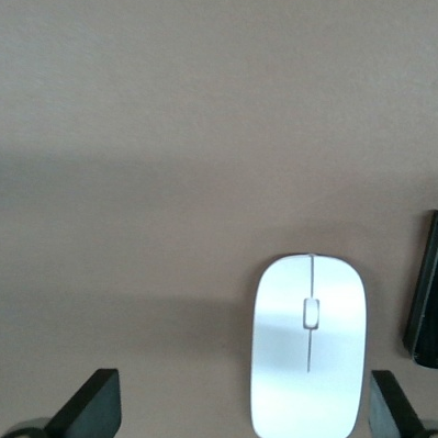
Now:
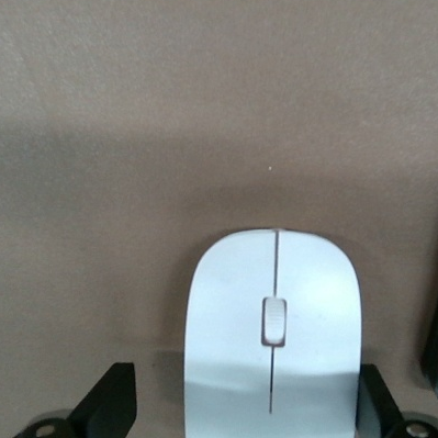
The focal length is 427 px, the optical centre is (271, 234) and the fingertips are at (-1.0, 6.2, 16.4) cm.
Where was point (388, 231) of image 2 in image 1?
[378, 252]
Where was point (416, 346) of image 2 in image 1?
[399, 328]
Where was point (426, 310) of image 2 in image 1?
[405, 304]
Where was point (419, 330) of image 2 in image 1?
[400, 316]
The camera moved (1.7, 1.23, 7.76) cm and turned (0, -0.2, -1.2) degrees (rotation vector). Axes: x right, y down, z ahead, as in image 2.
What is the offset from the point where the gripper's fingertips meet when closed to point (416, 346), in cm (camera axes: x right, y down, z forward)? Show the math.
In image 1: (399, 328)
Lens distortion: small
Corrected for the turn = (399, 328) rotated by (0, 0.2, 1.2) degrees = (399, 331)
Disparity in x = 399 − 416 = -17 px
Pixels from centre = 399 − 271 = 128 px
Depth = (focal length × move right − pixels from centre × move ahead) / disparity = (427 × 1.7 − 128 × 7.76) / (-17) = (725.9 − 993.28) / (-17) = -267.38 / (-17) = 15.7 cm
Right of the camera = (x − centre x) × depth / focal length = (416 − 271) × 15.7 / 427 = 5.3 cm
Down from the camera = (y − centre y) × depth / focal length = (346 − 234) × 15.7 / 427 = 4.1 cm
From the fingertips = (right, down, depth) − fingertips = (5.3, 4.1, 15.7) − (-1.0, 6.2, 16.4) = (6.3, -2.1, -0.7) cm
Is that point where the fingertips would close? no
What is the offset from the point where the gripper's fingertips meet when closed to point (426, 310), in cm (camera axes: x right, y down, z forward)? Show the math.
In image 1: (405, 304)
Lens distortion: small
Corrected for the turn = (405, 304) rotated by (0, 0.2, 1.2) degrees = (405, 307)
Disparity in x = 405 − 426 = -21 px
Pixels from centre = 405 − 271 = 134 px
Depth = (focal length × move right − pixels from centre × move ahead) / disparity = (427 × 1.7 − 134 × 7.76) / (-21) = (725.9 − 1039.84) / (-21) = -313.94 / (-21) = 14.9 cm
Right of the camera = (x − centre x) × depth / focal length = (426 − 271) × 14.9 / 427 = 5.4 cm
Down from the camera = (y − centre y) × depth / focal length = (310 − 234) × 14.9 / 427 = 2.7 cm
From the fingertips = (right, down, depth) − fingertips = (5.4, 2.7, 14.9) − (-1.0, 6.2, 16.4) = (6.4, -3.5, -1.5) cm
Is that point where the fingertips would close? no
